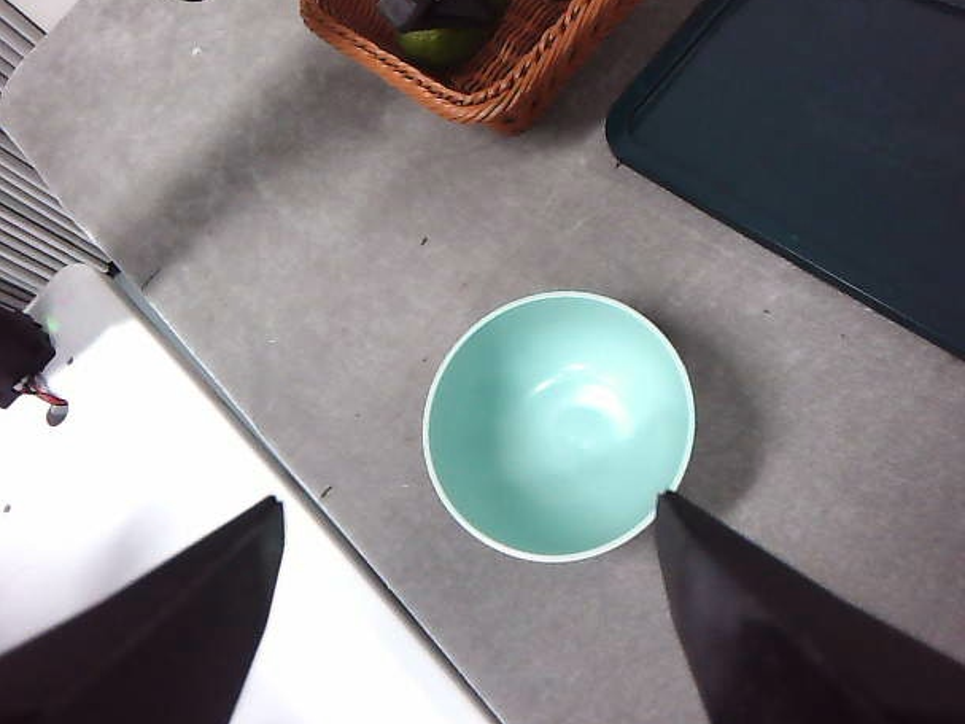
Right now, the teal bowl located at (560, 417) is 9.7 in from the gripper tips.
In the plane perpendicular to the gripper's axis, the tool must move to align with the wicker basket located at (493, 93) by 0.5 in to the right and 2.3 in up.
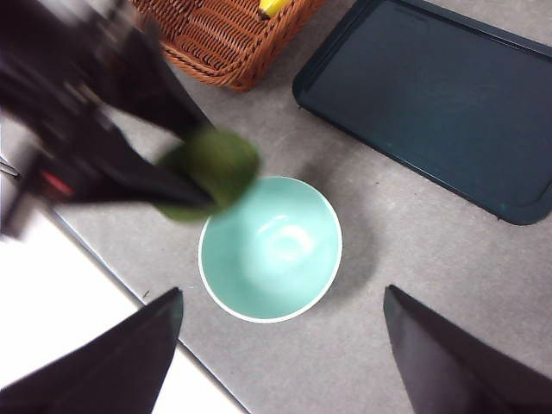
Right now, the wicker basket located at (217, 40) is 16.2 in from the gripper tips.
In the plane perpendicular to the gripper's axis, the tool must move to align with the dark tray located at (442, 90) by 6.0 in to the right and 1.6 in up.
